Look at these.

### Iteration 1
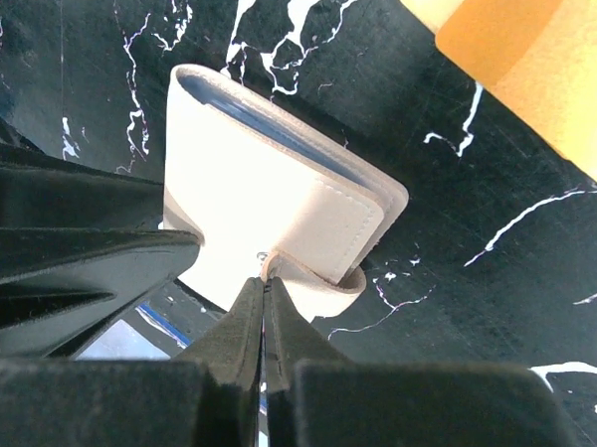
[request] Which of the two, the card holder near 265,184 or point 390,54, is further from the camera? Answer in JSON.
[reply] {"estimate": "card holder near 265,184"}
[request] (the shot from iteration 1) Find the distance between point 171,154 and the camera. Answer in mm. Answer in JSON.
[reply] {"estimate_mm": 141}

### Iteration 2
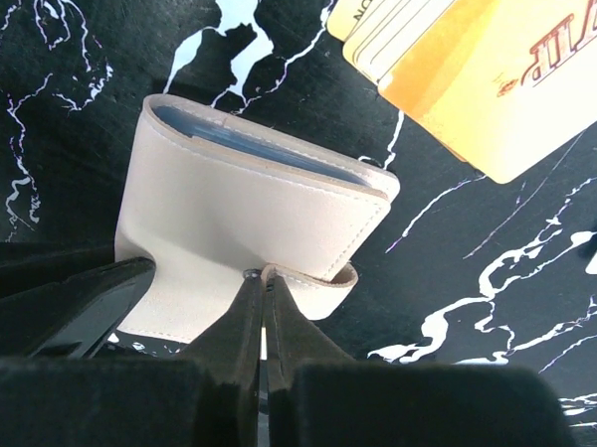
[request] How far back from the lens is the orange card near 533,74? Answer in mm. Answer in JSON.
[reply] {"estimate_mm": 110}
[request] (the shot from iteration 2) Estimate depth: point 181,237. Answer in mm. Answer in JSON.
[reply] {"estimate_mm": 140}
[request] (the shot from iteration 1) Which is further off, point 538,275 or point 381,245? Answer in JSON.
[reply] {"estimate": "point 381,245"}
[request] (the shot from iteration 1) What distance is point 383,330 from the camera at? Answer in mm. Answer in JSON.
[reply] {"estimate_mm": 178}
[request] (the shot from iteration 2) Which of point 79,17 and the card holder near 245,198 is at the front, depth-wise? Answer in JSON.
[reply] {"estimate": "point 79,17"}
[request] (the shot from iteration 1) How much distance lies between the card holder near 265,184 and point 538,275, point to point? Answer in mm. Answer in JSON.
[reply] {"estimate_mm": 81}
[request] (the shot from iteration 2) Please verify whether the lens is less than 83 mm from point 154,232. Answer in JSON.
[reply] {"estimate": false}
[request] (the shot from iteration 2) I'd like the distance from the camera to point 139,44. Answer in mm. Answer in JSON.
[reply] {"estimate_mm": 108}
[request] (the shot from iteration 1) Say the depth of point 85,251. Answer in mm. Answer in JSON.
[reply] {"estimate_mm": 127}
